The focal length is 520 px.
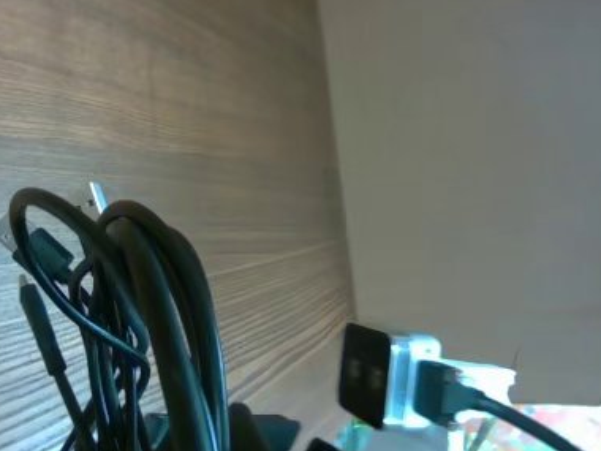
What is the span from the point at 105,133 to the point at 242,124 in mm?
226

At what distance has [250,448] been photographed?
71mm

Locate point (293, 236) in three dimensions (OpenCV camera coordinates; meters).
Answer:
(-0.012, 0.015, 0.690)

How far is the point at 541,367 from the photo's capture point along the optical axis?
793 millimetres

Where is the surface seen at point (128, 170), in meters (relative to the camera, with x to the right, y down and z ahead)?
(-0.142, -0.046, 0.411)

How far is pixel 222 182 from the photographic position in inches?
21.32

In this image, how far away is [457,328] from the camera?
0.83m

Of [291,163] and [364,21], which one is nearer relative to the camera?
[291,163]

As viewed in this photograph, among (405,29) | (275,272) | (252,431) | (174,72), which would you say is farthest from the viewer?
(405,29)

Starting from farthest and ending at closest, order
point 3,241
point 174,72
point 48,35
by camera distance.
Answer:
point 174,72, point 48,35, point 3,241

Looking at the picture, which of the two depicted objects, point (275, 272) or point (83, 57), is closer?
point (83, 57)

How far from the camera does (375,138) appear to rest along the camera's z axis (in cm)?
85.4

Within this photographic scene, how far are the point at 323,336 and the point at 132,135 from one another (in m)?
0.44

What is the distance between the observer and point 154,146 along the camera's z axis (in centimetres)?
44.5

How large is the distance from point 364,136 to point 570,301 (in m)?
0.38

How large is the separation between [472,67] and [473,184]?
0.554 ft

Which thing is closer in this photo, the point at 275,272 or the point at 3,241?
the point at 3,241

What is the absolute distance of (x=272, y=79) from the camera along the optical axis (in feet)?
2.24

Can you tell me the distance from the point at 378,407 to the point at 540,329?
0.66 m

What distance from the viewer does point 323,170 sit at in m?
0.81

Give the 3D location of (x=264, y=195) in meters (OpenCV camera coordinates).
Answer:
(-0.045, -0.036, 0.627)

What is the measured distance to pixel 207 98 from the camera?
1.748ft

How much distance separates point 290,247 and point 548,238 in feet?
1.21
